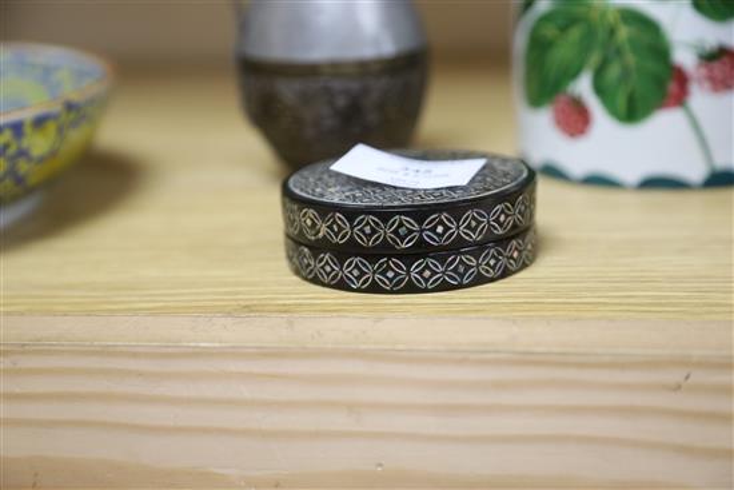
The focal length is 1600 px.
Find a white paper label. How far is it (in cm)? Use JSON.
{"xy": [406, 168], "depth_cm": 61.7}
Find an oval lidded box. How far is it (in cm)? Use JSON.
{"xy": [409, 227], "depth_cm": 57.0}
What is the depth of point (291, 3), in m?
0.688
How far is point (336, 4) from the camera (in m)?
0.684
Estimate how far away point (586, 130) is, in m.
0.695
